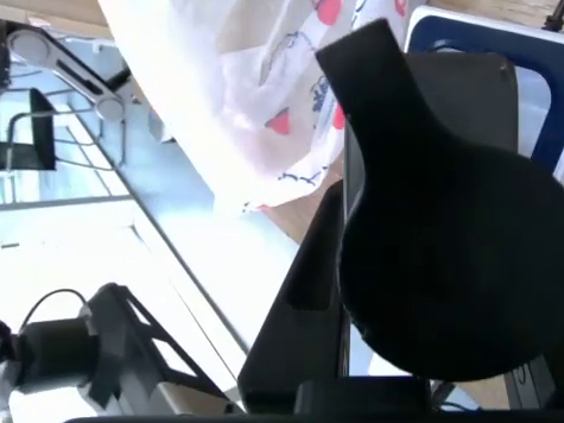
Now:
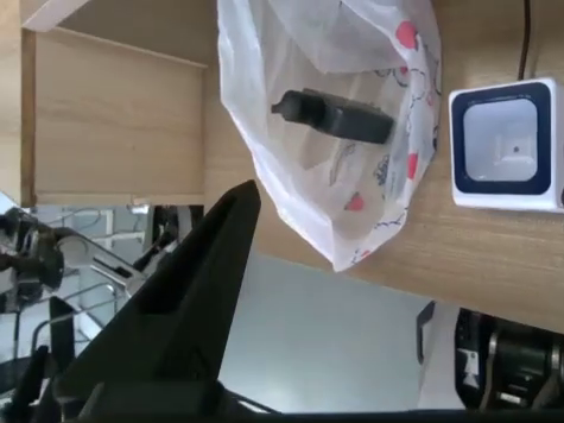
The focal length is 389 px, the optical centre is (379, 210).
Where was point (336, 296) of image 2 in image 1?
hidden
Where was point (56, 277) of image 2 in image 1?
[3, 76]
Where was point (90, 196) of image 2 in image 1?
out of view
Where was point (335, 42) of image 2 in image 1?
out of view
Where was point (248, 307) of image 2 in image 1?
hidden
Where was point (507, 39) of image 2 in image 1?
out of view
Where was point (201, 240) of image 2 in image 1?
on the gripper
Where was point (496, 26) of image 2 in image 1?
out of view
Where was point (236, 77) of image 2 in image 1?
out of view
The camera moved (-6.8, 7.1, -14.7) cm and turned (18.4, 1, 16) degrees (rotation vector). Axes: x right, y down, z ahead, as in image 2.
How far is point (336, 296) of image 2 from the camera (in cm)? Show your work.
In image 1: hidden, so can't triangulate
Depth ≈ 158.8 cm
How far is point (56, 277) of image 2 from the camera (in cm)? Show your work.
In image 1: (3, 76)
Lens distortion: small
Without the rotation = (3, 76) rotated by (-18.4, -1, -16) degrees = (-10, 311)
Shift in x = -10 − 56 = -66 px
Pixels from centre = -10 − 379 = -389 px
Depth = (focal length × move right − pixels from centre × move ahead) ÷ shift = (389 × (-6.8) − (-389) × (-14.7)) ÷ (-66) = (-2645.2 − 5718.3) ÷ (-66) = -8363.5 ÷ (-66) = 126.7 cm
